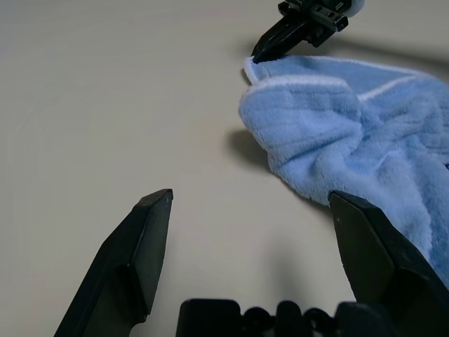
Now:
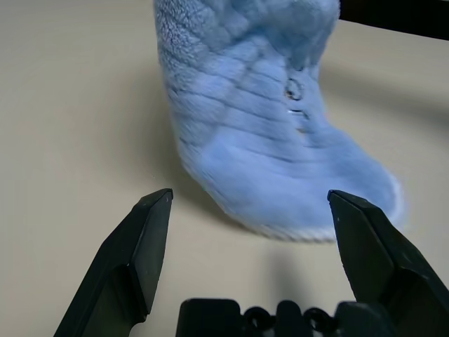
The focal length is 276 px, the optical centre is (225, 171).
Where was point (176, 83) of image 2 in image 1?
moved
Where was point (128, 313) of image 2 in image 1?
on the gripper
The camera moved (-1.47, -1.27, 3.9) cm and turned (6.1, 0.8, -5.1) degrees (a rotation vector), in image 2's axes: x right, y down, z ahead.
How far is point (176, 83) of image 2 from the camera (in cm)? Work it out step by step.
In image 1: it moved, so can't triangulate
Depth by eye ≈ 14.0 cm
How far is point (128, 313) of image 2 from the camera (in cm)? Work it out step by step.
In image 1: it moves with the camera, so can't triangulate
Depth by eye ≈ 7.5 cm
